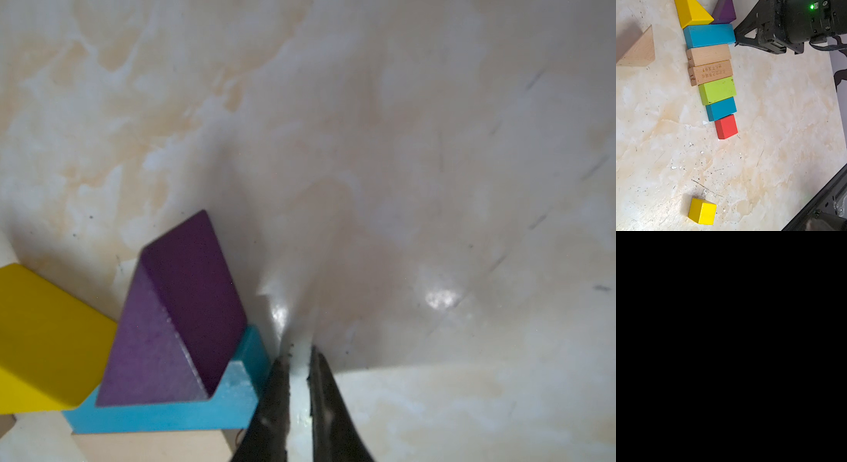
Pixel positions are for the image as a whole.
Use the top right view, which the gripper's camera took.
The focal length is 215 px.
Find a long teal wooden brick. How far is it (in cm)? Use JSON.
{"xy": [708, 35], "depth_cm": 32.1}
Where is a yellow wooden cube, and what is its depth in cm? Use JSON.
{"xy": [702, 210], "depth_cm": 28.0}
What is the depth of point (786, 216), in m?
0.427
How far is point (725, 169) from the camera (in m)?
0.342
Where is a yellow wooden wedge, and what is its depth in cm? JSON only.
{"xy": [690, 8], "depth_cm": 28.9}
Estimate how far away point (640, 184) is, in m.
0.260
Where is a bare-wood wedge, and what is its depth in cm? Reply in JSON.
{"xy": [636, 48], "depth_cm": 24.0}
